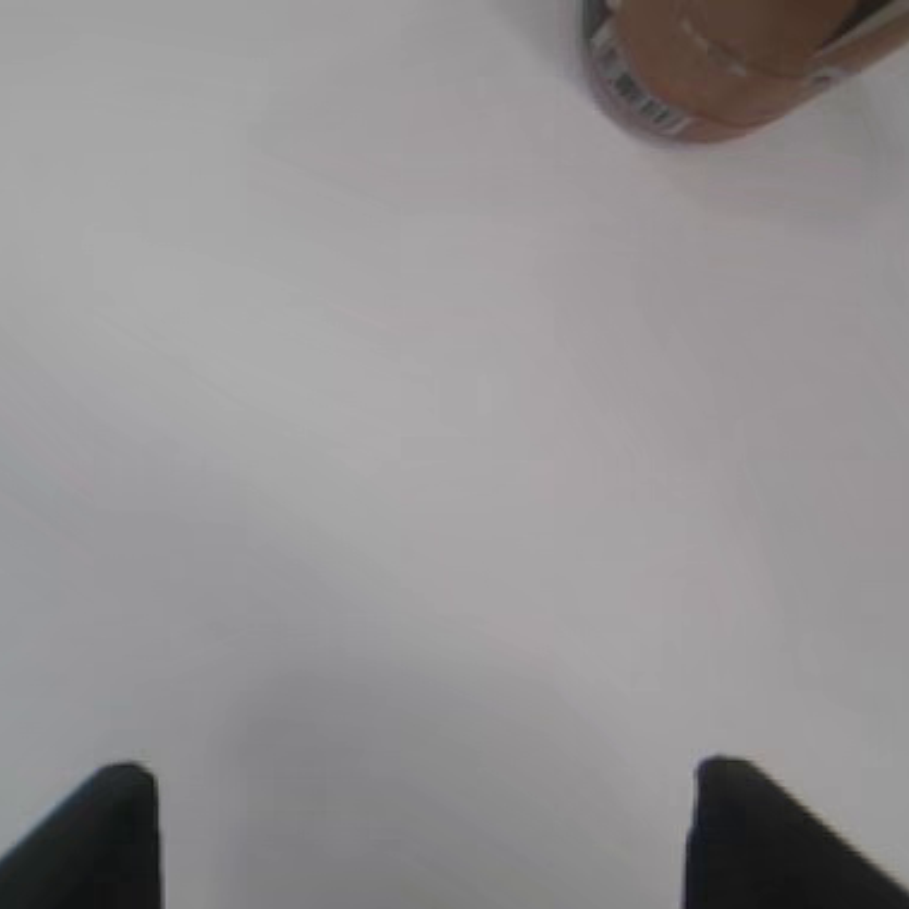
Operator: Report the distance the bottle seen at (684, 70) lies ahead of the fingertips along the gripper's heading. No need to be exact. Spell it out.
Robot: sixteen centimetres
Operator: I need to center on the bottle seen at (684, 70). Shift left or right?
Robot: right
Operator: How much up or down, in gripper terms, separates the jaws' aim from the bottle seen at (684, 70)? No need to be exact. Spell it out.
Robot: seven centimetres up
